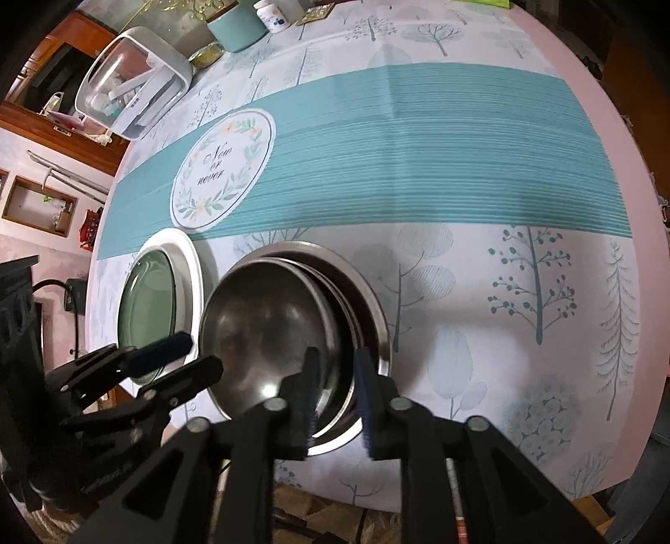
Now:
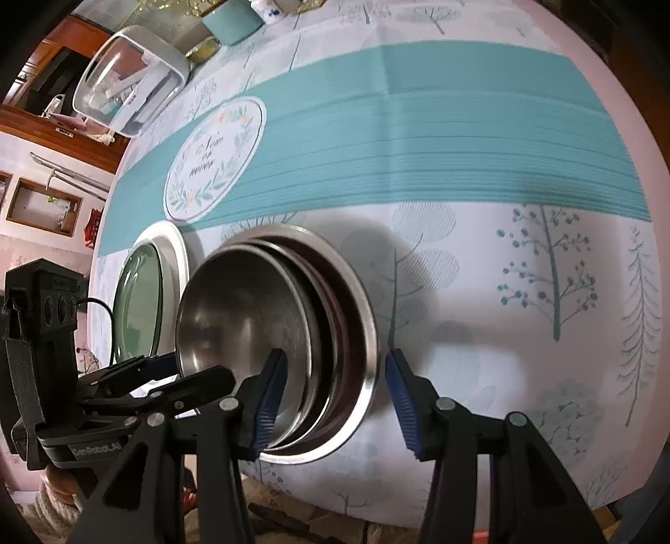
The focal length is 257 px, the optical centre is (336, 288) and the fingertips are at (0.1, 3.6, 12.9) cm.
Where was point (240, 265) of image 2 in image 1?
[264, 276]
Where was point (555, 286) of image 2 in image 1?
[538, 297]
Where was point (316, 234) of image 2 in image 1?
[330, 250]
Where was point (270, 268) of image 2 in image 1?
[295, 280]
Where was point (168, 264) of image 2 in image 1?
[179, 271]
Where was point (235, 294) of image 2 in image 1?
[258, 303]
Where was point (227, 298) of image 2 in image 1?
[250, 307]
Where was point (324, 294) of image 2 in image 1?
[344, 305]
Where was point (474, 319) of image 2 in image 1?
[468, 325]
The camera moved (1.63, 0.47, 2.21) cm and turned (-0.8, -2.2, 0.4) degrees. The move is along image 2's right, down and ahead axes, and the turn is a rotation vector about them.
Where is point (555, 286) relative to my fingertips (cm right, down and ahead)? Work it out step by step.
In image 1: (538, 297)
Lens distortion: too large to triangulate
Depth ~ 12.2 cm
Right of the camera ~ 14.3 cm
Down from the camera ~ -0.1 cm
Offset = (right, down, depth) - fingertips = (14.3, -0.1, 12.2) - (0.1, 3.6, 12.9) = (14.2, -3.7, -0.7) cm
Between the fingers? no
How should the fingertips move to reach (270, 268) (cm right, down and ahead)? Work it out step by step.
In image 1: (295, 280)
Lens distortion: small
Without the rotation = (295, 280) rotated by (0.8, 2.2, -0.4) degrees = (305, 277)
Disparity in x = 305 - 270 = 35 px
Pixels from centre = 305 - 336 = -31 px
Depth = (focal length * move right - pixels from centre * move ahead) / disparity = (257 * 1.63 - (-31) * 2.21) / 35 = (418.91 - (-68.51)) / 35 = 487.42 / 35 = 13.9 cm
Right of the camera = (x - centre x) * depth / focal length = (270 - 336) * 13.9 / 257 = -3.6 cm
Down from the camera = (y - centre y) * depth / focal length = (268 - 288) * 13.9 / 257 = -1.1 cm
Offset = (right, down, depth) - fingertips = (-3.6, -1.1, 13.9) - (0.1, 3.6, 12.9) = (-3.7, -4.7, 1.0) cm
Between the fingers? no
